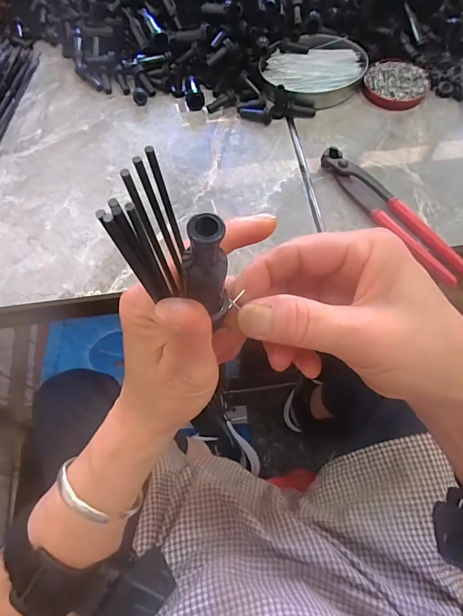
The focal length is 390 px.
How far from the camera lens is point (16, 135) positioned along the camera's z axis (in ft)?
1.567

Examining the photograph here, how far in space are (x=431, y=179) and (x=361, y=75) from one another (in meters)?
0.161

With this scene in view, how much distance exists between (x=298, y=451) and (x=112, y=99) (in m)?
0.886

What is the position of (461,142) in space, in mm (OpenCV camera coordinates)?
(269, -195, 453)

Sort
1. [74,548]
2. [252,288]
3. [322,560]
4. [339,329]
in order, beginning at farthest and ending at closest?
1. [322,560]
2. [74,548]
3. [252,288]
4. [339,329]

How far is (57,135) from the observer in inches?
18.88

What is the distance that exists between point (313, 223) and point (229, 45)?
0.251 metres

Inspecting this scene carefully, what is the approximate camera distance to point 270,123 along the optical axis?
0.480 m

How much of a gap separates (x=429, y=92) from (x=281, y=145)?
20.5 centimetres

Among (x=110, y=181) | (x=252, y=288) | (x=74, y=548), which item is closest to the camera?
(x=252, y=288)

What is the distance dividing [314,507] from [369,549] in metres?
0.079

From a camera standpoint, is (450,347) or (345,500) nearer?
(450,347)

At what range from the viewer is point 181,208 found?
1.401 feet

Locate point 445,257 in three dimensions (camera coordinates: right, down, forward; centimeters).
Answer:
(21.2, -5.0, 38.3)

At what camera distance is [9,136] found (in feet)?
1.565

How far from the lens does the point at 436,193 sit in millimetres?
431

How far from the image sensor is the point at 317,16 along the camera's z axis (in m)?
0.484

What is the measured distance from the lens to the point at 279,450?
1026mm

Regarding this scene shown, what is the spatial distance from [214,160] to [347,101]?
0.634 ft

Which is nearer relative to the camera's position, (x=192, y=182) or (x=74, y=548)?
(x=74, y=548)

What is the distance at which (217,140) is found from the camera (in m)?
0.471

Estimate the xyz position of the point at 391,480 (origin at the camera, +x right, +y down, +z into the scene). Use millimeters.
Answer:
(184, 200, 445)
